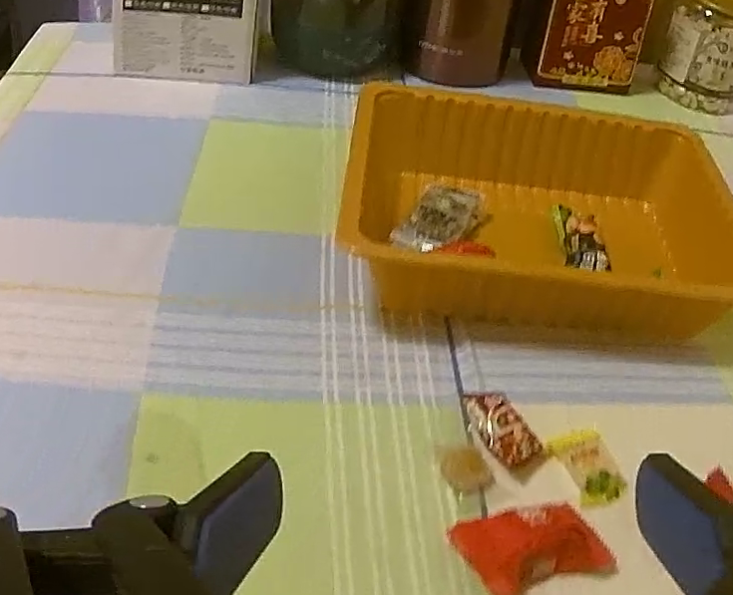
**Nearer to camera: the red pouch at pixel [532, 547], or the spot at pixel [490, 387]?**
the red pouch at pixel [532, 547]

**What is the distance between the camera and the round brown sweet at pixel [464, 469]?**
14.4 inches

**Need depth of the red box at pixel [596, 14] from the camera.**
26.0 inches

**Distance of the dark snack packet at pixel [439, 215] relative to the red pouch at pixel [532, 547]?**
9.8 inches

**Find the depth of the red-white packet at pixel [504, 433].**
14.7 inches

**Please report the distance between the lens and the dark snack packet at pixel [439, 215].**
19.6 inches

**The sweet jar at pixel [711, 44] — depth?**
26.7 inches

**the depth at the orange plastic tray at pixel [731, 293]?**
15.7 inches

